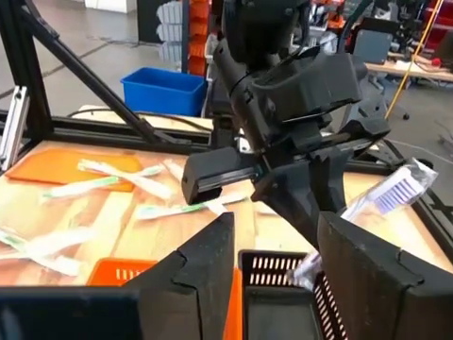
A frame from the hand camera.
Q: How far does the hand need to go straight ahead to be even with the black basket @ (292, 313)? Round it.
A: 18 cm
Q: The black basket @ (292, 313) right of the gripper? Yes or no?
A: yes
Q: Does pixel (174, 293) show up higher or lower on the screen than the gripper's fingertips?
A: lower
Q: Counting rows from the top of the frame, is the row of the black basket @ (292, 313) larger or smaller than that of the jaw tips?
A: larger
